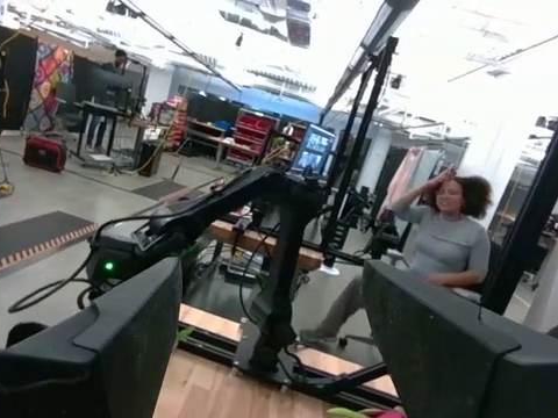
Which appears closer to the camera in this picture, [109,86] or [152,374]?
[152,374]

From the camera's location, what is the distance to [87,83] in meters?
4.985

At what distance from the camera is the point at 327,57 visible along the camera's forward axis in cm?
522.2

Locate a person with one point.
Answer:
[441,249]

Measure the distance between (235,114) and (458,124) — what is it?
9.772 ft

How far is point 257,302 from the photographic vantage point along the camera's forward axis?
77.8 centimetres

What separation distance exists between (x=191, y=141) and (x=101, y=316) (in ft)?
18.674

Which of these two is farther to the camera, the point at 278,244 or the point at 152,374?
the point at 278,244

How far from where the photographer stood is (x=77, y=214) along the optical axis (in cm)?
370.5

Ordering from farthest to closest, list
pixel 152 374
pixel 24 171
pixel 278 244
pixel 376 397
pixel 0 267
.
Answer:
pixel 24 171 > pixel 0 267 > pixel 376 397 > pixel 278 244 > pixel 152 374

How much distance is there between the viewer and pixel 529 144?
15.943ft

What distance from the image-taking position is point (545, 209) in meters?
0.687

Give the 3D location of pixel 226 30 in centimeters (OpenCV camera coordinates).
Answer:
(-74.1, -247.4, 517.3)

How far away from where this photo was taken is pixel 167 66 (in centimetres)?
532.9

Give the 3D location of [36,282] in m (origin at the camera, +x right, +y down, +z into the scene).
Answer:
(-1.615, 0.492, 2.355)

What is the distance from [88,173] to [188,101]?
69.76 inches

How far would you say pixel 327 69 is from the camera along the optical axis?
207.06 inches

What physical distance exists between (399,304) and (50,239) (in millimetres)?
3510
